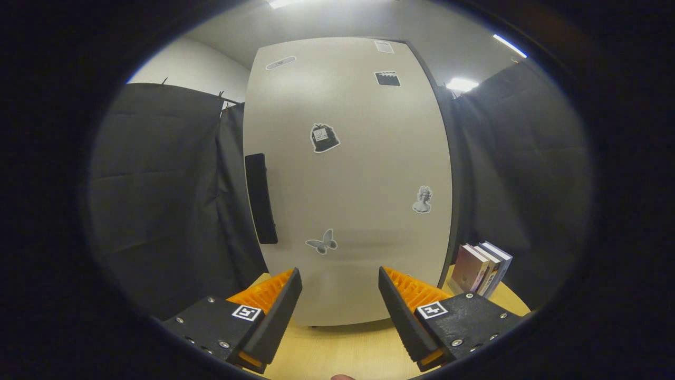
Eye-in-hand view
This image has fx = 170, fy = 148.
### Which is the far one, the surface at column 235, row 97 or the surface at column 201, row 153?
the surface at column 235, row 97

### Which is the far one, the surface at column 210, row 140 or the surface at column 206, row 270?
the surface at column 210, row 140

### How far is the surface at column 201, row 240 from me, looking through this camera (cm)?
about 68.3cm

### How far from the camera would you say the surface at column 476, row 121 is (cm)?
about 66.5cm

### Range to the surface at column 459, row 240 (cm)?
about 77.4cm

